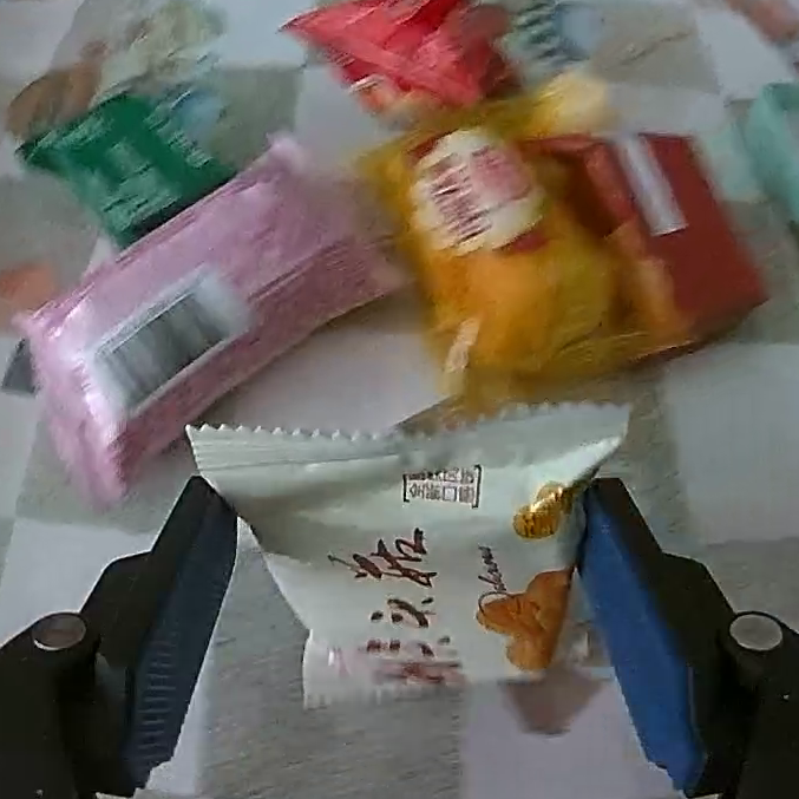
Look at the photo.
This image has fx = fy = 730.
Q1. When the small green packet @ (130, 164) is spotted after the pink packet @ (268, 260) during a straight side-to-side glance across the photo, toward which side, left or right, is the glance moving? Return JSON.
A1. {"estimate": "left"}

Q2. If the small green packet @ (130, 164) stays put and the red packet @ (412, 41) is nudged so they separate, which way is the red packet @ (412, 41) nudged, left or right, as the camera sees it? Return JSON.
A2. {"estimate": "right"}

Q3. Pushing the pink packet @ (268, 260) from its left side in the image, would it travel toward the edge or the middle of the photo? Return JSON.
A3. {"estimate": "the middle"}

